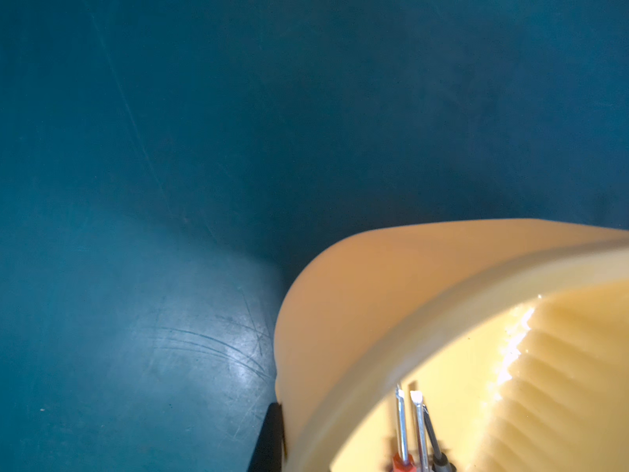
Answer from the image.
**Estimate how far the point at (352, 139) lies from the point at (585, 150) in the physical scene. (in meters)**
About 0.138 m, straight-line.

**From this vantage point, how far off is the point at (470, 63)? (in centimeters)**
About 14.1 cm from the camera.

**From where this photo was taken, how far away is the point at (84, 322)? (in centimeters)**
I'd estimate 12.8 cm.

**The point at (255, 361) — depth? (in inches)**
It's 6.1 in away.

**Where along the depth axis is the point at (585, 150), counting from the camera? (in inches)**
6.6 in or so.

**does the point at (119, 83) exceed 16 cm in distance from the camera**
No.

